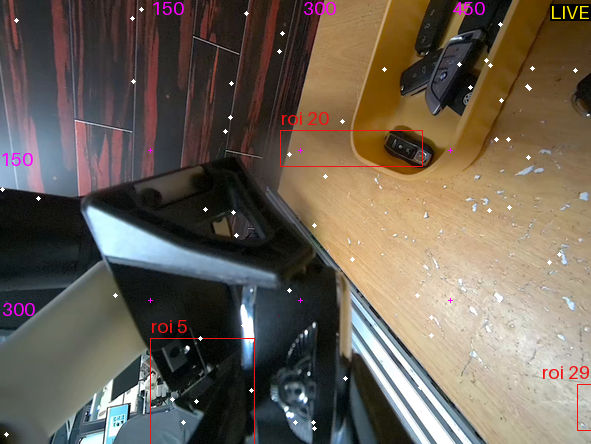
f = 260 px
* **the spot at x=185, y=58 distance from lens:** 60.4 cm
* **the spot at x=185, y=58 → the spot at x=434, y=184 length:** 60.3 cm
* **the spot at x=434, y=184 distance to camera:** 32.9 cm
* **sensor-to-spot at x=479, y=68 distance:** 28.8 cm
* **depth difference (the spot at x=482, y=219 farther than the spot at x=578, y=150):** 5.9 cm
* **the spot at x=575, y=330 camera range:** 21.4 cm
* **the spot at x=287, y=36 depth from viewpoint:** 67.2 cm
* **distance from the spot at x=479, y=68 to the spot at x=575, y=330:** 24.9 cm
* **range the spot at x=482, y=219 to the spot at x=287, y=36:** 63.3 cm
